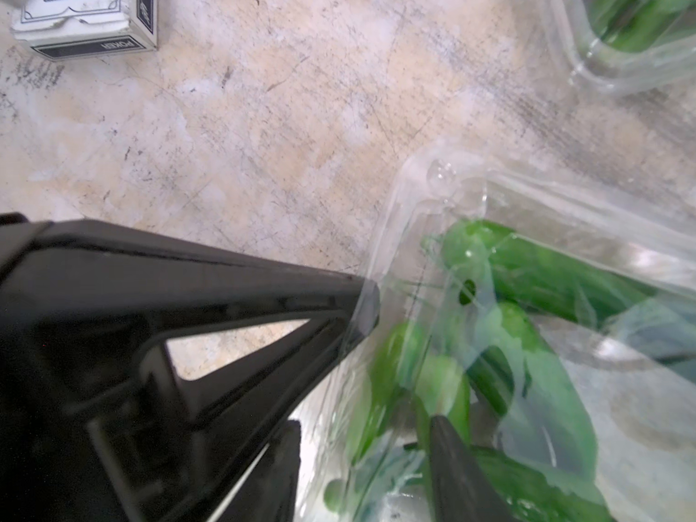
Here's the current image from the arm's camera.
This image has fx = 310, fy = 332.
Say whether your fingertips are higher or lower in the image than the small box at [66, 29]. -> lower
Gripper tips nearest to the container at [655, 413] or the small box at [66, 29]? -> container
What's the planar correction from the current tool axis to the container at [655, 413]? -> right by 0.134 m, down by 0.033 m
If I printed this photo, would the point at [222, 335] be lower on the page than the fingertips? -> no
